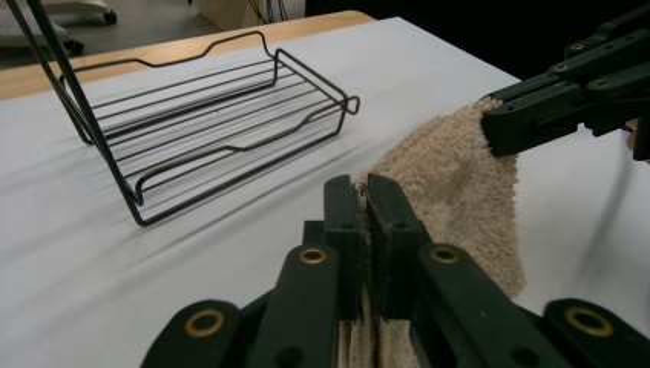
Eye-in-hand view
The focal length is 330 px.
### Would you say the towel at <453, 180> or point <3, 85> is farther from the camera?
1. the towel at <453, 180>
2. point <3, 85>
2

